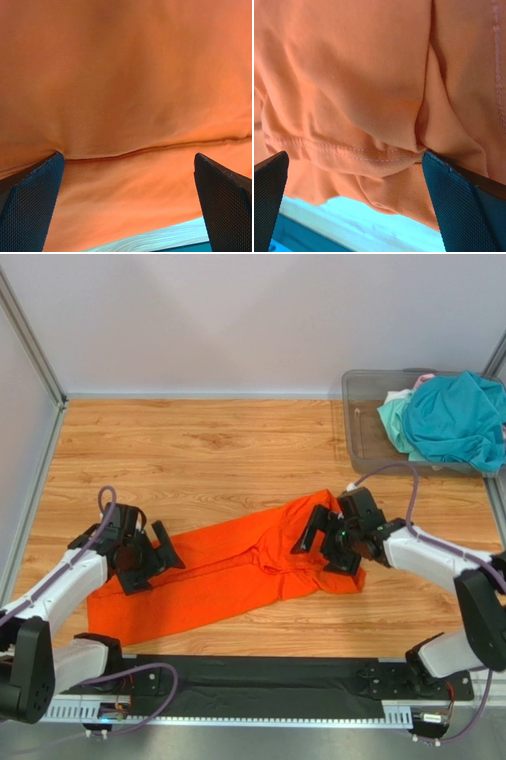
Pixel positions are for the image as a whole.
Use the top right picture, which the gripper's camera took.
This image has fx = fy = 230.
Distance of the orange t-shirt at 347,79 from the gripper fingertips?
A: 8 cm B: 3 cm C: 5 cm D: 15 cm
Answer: C: 5 cm
